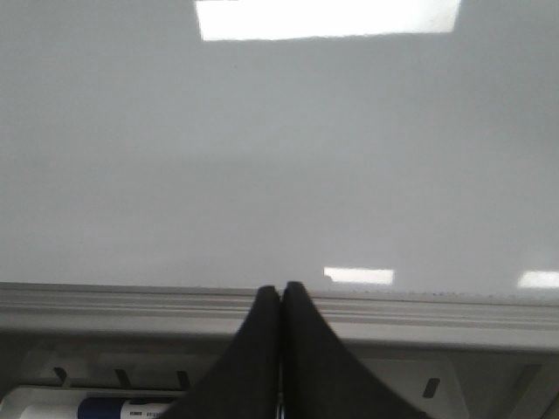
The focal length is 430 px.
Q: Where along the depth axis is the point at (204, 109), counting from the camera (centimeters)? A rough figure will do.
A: 18 cm
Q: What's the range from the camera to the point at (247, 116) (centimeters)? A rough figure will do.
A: 18 cm
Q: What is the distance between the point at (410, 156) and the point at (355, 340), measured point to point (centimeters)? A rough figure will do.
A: 8 cm
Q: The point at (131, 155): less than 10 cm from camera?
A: no
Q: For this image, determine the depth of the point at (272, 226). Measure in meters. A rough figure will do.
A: 0.18 m
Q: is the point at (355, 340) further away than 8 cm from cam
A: yes
